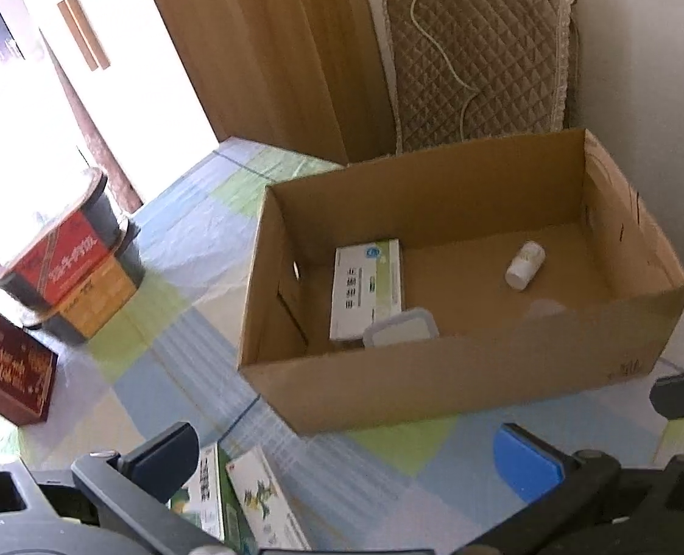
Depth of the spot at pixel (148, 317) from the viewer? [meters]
roughly 0.549 meters

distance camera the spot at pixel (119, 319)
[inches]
roughly 22.1 inches

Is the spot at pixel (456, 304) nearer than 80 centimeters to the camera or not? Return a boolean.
true

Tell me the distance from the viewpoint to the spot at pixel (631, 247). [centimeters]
roughly 33.9 centimeters

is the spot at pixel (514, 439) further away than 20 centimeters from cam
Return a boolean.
false

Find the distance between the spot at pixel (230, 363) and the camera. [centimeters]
roughly 47.0 centimeters

